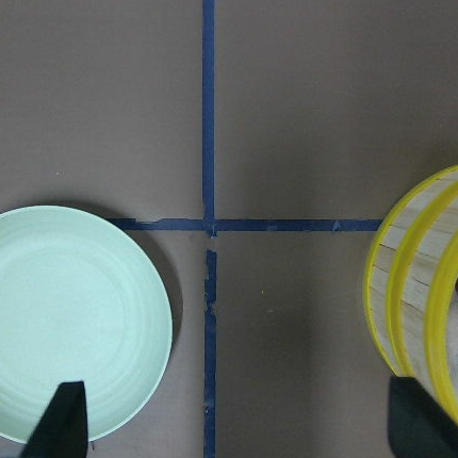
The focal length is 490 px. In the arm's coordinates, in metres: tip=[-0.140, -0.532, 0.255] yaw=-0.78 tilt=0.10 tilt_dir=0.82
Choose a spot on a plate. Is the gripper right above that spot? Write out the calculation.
Plate: at (47, 298)
Spot straight below the gripper: (213, 277)
Offset right in the picture: about -0.144 m
Offset up in the picture: about -0.016 m
Picture right, in the arm's axes = (cos(yaw), sin(yaw)) = (cos(-0.78), sin(-0.78)) = (0.711, -0.703)
Picture up, in the arm's axes = (-sin(yaw), cos(yaw)) = (0.703, 0.711)
Move = offset right * picture right + offset up * picture up = -0.144 * (0.711, -0.703) + (-0.016) * (0.703, 0.711) = (-0.114, 0.090) m
New position = tip + move = (-0.140, -0.532) + (-0.114, 0.090) = (-0.254, -0.442) m
Distance to move = sqrt((-0.114)^2 + 0.090^2) = 0.145 m
Lined up (within 0.02 m)? 0.145 >= 0.02, so no
